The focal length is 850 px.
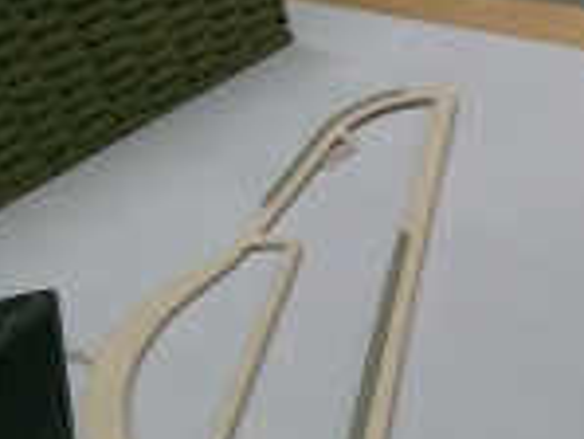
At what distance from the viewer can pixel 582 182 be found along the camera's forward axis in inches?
14.94

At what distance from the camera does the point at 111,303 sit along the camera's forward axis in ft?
1.26

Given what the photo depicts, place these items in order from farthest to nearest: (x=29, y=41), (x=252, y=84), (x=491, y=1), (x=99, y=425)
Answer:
(x=491, y=1), (x=252, y=84), (x=29, y=41), (x=99, y=425)

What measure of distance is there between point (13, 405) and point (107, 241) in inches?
13.80

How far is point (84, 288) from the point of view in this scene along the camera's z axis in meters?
0.40

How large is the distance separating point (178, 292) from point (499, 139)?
17.7 cm

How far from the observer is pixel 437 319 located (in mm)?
327

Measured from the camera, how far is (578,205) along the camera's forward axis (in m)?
0.36

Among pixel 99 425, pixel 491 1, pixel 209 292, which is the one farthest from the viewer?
pixel 491 1

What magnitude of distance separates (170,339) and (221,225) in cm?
7.9

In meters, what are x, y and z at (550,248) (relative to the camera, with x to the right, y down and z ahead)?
(0.108, 0.012, 0.346)

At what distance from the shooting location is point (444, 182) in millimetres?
405

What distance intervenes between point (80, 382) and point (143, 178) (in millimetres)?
156

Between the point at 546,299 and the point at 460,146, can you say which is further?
the point at 460,146

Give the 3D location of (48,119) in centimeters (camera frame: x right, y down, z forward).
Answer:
(-13.1, -5.4, 48.5)

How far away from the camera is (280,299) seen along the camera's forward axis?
35.9 centimetres

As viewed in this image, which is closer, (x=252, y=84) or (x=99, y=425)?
(x=99, y=425)

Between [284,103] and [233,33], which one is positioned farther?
[233,33]

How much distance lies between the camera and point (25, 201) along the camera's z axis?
48.0cm

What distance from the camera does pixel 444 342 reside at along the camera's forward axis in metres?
0.32

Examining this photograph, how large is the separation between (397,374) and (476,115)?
19.1 cm

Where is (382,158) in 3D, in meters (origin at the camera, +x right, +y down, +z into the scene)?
(0.047, -0.031, 0.436)

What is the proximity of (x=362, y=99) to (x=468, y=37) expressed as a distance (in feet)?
0.31
